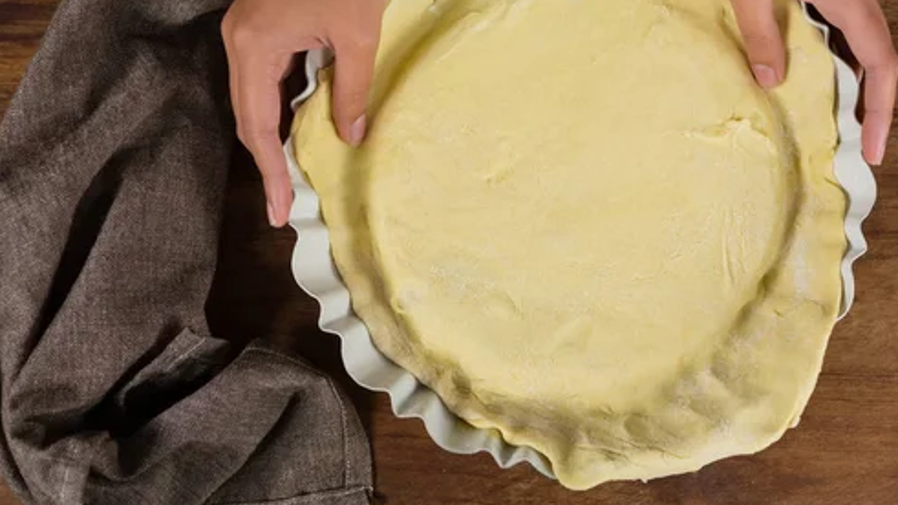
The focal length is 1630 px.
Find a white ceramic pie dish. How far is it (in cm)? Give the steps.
Position in the image: (416, 392)
Edge pixels: (322, 310), (860, 150)
Span in the image = √((860 − 322)² + (310 − 150)²) = 561 px
Actual span ≈ 27.1 cm
Depth = focal length × actual span ÷ span in the image = 1630 × 27.1 ÷ 561 = 78.7 cm
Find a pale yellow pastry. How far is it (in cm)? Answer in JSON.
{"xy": [589, 189], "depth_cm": 81.1}
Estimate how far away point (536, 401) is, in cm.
80.8
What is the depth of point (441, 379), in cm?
80.1
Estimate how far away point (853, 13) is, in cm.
76.3
